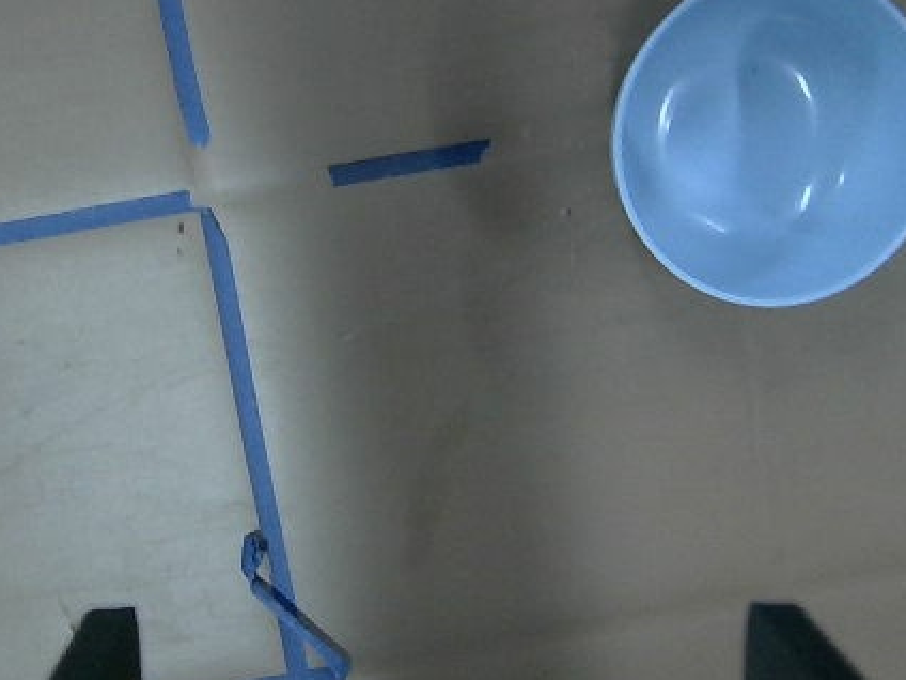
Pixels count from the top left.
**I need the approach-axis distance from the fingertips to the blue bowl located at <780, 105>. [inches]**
About 11.4 inches.

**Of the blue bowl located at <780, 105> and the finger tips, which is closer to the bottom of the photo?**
The finger tips.

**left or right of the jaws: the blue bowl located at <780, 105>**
Right.

